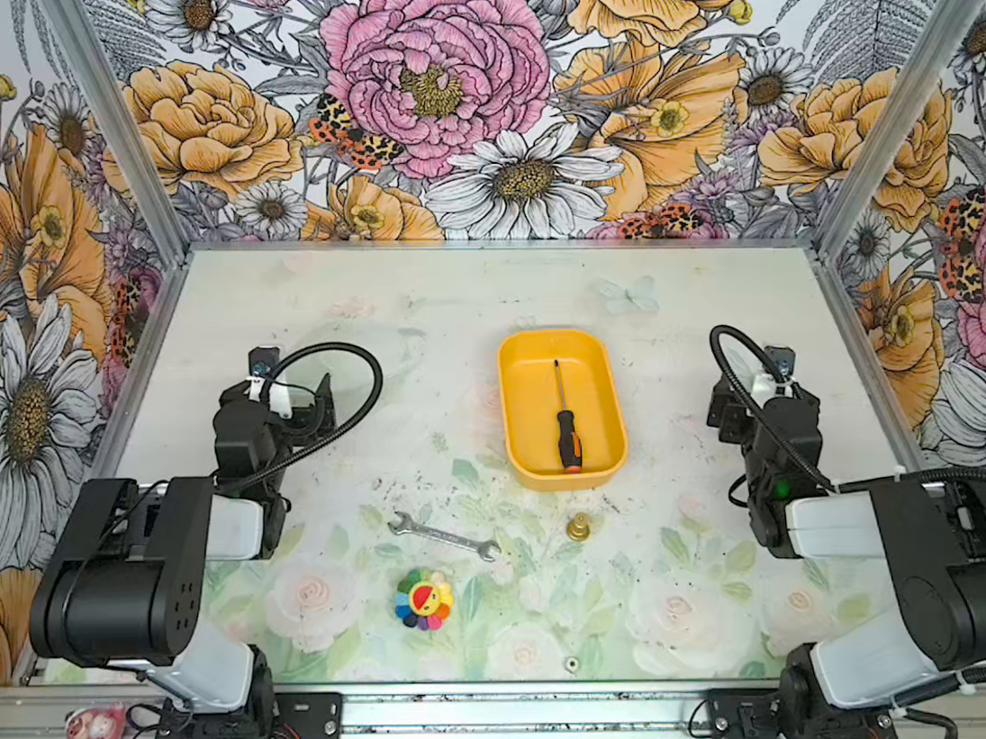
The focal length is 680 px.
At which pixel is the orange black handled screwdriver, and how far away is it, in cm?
(571, 451), 94.7 cm
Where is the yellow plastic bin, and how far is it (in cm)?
(591, 380), 105.6 cm
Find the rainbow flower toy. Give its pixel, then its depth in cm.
(422, 593), 83.6 cm
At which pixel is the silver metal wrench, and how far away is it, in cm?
(406, 527), 90.3 cm
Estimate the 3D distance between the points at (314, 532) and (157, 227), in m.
0.64
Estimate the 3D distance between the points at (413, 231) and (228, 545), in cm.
73.7
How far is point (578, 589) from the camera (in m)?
0.86
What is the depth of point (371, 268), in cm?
122.5
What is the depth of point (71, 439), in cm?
95.8
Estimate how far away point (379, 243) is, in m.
1.29
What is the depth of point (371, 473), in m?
0.96
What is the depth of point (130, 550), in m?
0.52
